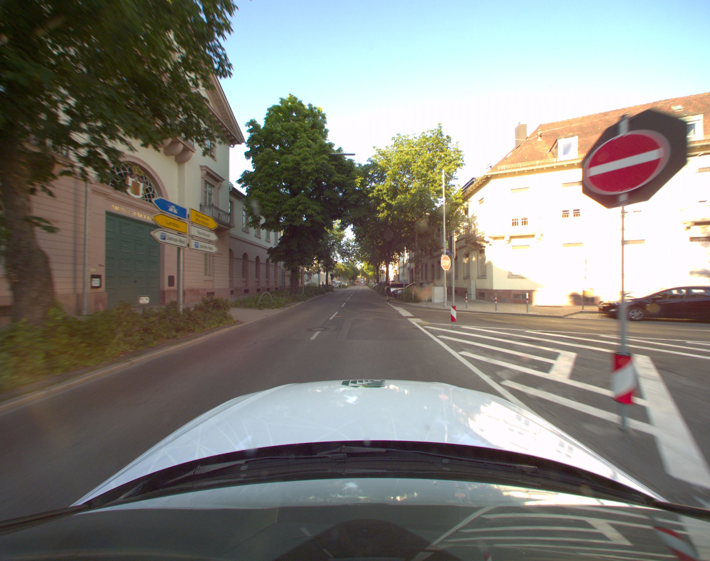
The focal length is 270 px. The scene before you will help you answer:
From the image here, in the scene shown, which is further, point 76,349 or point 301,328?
point 301,328

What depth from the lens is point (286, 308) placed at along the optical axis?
1646cm

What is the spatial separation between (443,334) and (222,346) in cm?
606

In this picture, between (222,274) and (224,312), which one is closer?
(224,312)

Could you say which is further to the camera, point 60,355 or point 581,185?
point 60,355

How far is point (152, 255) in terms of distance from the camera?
581 inches

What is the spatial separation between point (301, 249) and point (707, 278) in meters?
23.8

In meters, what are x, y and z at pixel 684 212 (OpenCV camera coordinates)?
(16.74, -3.36, 13.70)

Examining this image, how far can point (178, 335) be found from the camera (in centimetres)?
744

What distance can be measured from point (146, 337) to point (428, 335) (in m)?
7.45

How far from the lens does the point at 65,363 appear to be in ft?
15.3

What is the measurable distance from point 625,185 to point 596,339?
6141 mm

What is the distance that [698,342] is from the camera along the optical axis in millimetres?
6832

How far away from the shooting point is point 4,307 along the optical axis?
8.10 metres

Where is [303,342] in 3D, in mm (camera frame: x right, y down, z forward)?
(-1457, 1616, 6834)

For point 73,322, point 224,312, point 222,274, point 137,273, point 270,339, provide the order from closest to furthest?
point 73,322 → point 270,339 → point 224,312 → point 137,273 → point 222,274

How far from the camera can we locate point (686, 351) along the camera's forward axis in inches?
231

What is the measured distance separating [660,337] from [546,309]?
6.65 meters

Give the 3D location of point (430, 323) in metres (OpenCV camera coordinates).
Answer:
(2.66, 1.64, 9.99)

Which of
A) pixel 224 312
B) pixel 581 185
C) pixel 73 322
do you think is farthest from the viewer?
pixel 224 312

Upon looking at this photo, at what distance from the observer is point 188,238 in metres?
8.99

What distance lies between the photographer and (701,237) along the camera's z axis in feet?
45.2

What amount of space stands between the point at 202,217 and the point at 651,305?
18.3 metres
